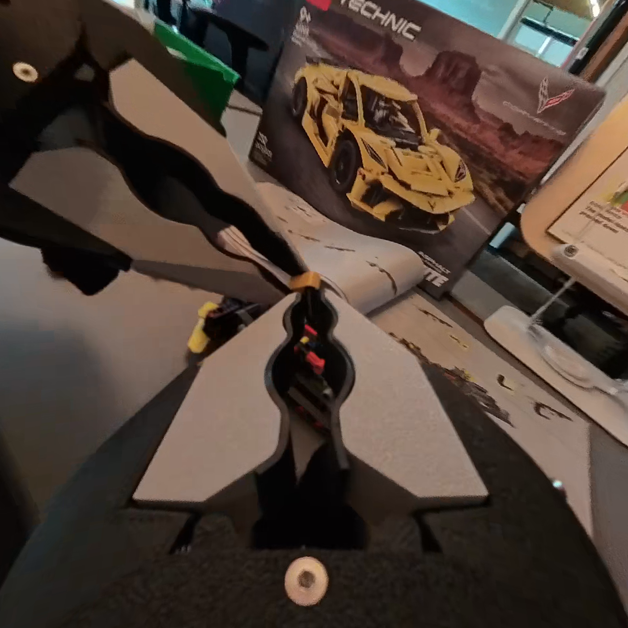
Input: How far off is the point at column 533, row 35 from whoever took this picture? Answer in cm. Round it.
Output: 360 cm, roughly.
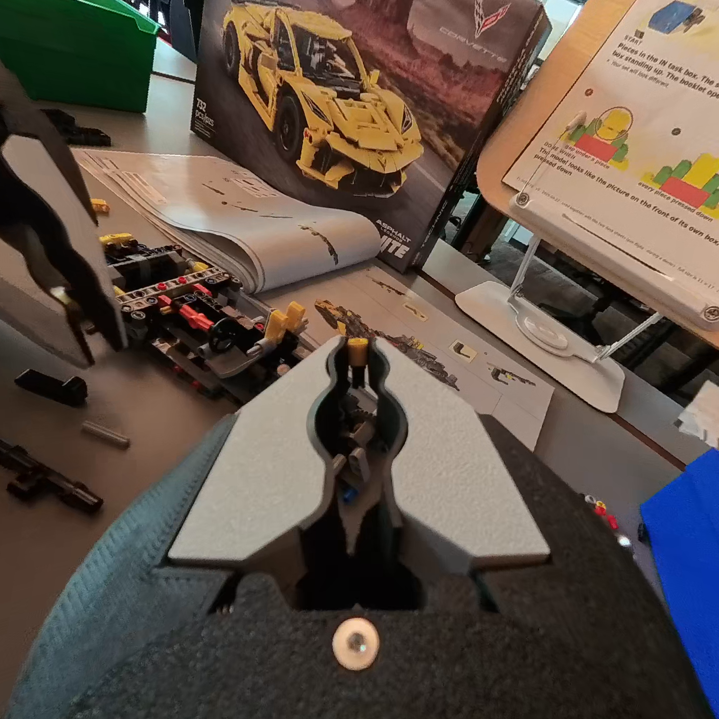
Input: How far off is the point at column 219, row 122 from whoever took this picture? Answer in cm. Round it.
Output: 54 cm, roughly.
